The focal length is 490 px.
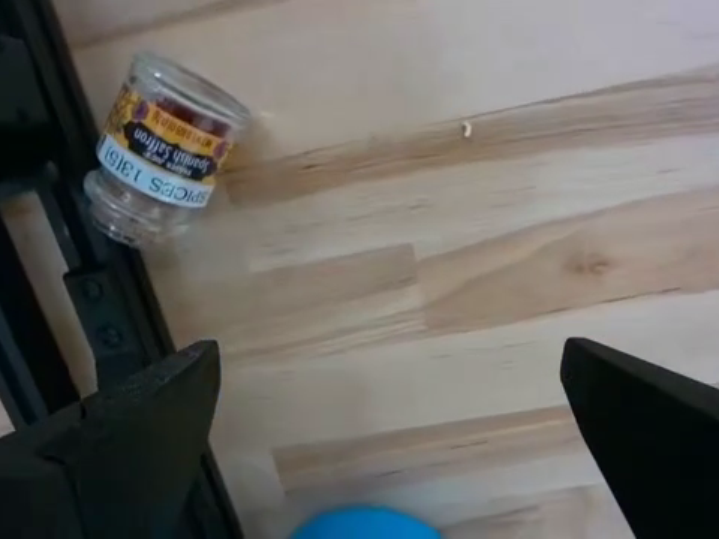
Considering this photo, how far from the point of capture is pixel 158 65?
147mm

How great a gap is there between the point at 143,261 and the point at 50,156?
0.178 feet

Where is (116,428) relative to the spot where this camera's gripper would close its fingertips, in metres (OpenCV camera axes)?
(-0.042, 0.002, -0.043)

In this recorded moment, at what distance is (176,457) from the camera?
0.279ft

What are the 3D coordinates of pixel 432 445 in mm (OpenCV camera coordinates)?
(34, 83, 227)

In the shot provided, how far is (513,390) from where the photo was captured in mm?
216

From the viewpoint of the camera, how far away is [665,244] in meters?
0.19

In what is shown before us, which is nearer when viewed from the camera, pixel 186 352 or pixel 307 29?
pixel 186 352

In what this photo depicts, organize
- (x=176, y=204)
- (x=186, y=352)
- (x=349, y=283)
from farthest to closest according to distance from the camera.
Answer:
(x=349, y=283) → (x=176, y=204) → (x=186, y=352)

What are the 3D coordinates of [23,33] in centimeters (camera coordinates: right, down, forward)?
(-11.2, -7.9, 15.8)

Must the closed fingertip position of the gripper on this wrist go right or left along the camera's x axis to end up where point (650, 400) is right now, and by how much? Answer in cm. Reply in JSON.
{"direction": "right", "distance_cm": 4.1}

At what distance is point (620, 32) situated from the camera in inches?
6.71

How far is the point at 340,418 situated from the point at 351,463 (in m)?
0.03

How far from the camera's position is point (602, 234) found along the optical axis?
0.633 ft

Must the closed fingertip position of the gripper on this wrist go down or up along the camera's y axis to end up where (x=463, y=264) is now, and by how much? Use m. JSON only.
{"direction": "up", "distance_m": 0.022}

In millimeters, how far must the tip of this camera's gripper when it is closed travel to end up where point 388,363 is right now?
108

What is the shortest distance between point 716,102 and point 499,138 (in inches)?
3.04

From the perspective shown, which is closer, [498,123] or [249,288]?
[498,123]

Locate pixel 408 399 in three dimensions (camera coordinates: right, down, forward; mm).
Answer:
(22, 59, 220)

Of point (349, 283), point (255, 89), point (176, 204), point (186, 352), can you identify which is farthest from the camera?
point (349, 283)

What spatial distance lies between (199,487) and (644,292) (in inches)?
8.48

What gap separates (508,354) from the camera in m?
0.21

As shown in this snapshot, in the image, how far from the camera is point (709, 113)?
177 mm

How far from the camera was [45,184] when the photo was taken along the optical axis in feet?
0.56

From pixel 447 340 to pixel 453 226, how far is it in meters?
0.05

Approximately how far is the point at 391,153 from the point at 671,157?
0.10 metres
